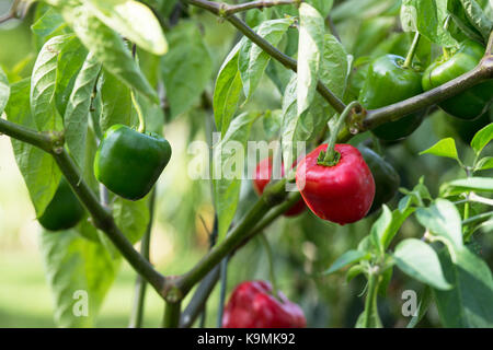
**Question:** the small green pepper at pixel [391, 92] how wide
**Answer:** 46 mm.

